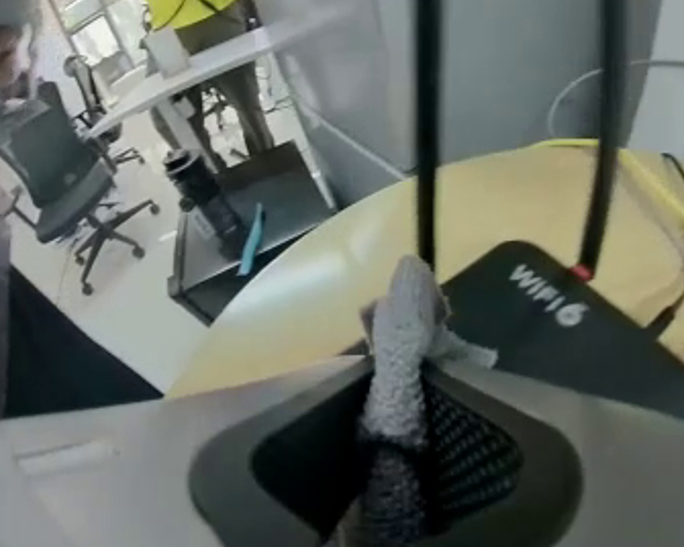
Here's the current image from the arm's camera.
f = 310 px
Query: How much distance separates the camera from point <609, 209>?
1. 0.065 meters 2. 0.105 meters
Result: 2.
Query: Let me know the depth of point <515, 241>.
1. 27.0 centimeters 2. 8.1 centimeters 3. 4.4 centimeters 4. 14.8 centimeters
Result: 4.
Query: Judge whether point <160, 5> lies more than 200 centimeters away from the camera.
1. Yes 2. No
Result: 2.
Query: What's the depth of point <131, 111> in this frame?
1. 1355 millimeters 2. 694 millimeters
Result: 2.
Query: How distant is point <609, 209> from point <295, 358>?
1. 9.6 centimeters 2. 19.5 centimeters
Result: 2.
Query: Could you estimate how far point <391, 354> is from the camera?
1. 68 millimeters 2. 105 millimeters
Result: 2.
